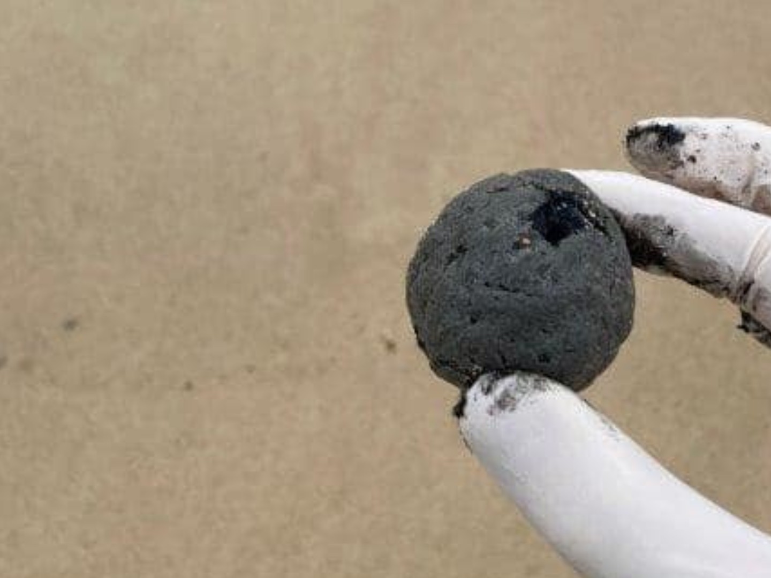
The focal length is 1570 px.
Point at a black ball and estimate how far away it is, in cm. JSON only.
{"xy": [522, 281], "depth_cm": 28.1}
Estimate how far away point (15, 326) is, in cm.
42.0
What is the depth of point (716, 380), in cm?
42.2
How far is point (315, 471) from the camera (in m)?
0.410
